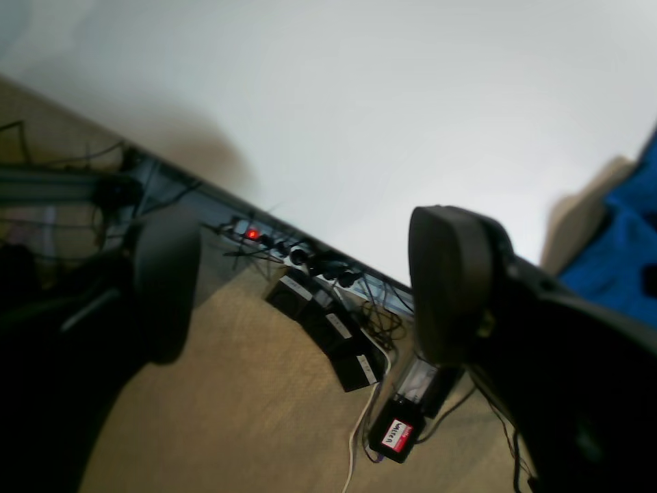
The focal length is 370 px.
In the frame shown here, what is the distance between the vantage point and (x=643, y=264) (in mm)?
188

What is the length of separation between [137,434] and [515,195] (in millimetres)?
1175

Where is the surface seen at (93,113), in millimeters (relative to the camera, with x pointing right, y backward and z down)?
(-123, -188, -69)

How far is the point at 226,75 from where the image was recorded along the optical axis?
187 mm

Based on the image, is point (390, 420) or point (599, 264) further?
point (390, 420)

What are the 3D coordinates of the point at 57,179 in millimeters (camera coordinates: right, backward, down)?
(-439, -579, -108)

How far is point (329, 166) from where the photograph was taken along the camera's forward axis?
0.191 metres

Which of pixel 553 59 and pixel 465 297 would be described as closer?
pixel 465 297

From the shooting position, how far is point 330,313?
3.050 ft

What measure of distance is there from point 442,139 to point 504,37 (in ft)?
0.183

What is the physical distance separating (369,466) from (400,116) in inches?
42.12

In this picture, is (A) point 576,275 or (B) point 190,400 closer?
(A) point 576,275

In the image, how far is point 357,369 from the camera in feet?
3.103

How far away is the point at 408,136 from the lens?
18.9 centimetres

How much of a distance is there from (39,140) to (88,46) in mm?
870

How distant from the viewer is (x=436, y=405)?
937mm

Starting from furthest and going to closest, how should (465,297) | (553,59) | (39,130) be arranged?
(39,130) → (553,59) → (465,297)

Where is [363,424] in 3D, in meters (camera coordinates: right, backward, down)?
(0.092, -0.999, 0.478)

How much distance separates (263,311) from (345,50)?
0.850 meters

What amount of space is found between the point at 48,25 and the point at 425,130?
20.0cm

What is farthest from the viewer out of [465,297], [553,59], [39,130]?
[39,130]

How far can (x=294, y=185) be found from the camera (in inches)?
7.54

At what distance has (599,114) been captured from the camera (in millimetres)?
188
